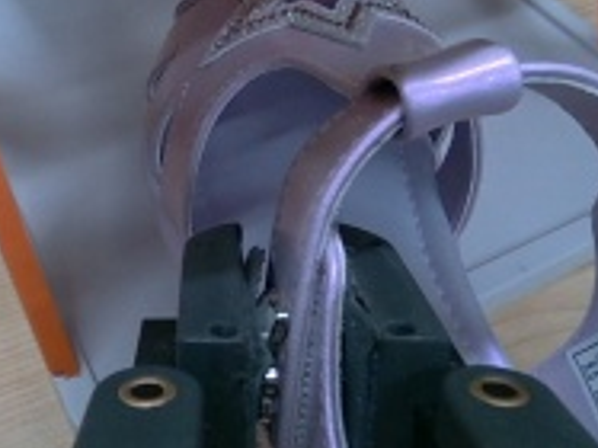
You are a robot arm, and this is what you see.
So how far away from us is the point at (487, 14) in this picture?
Close to 29.6 cm.
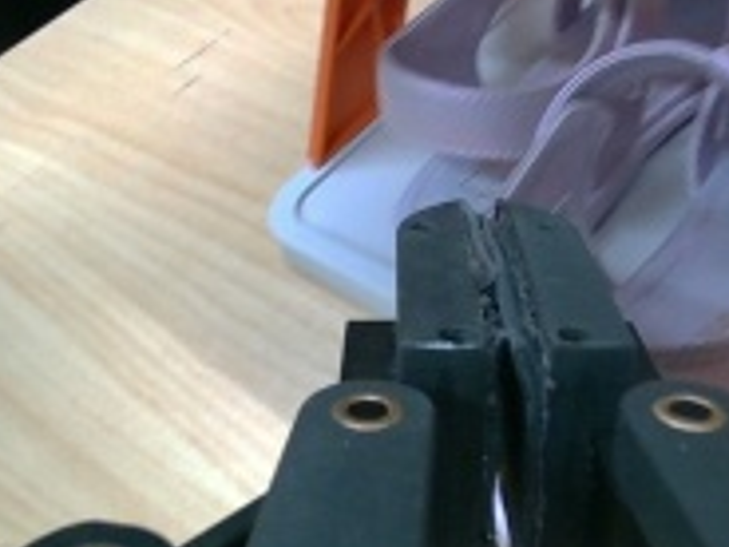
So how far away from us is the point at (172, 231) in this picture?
Close to 31.2 cm.
